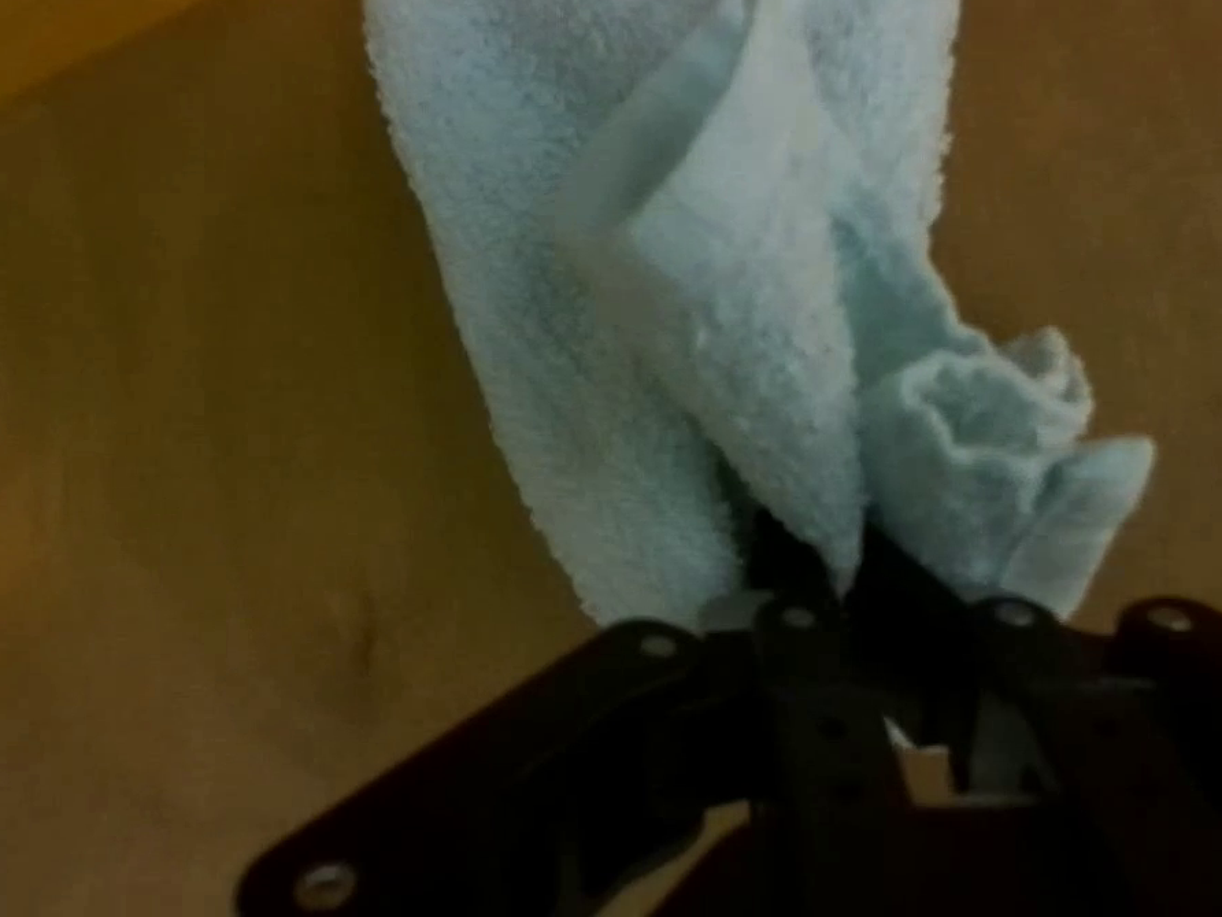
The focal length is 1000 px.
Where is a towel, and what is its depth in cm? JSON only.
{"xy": [681, 311], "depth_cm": 14.5}
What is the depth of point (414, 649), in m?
0.21
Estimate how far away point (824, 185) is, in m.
0.15
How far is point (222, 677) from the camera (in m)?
0.23
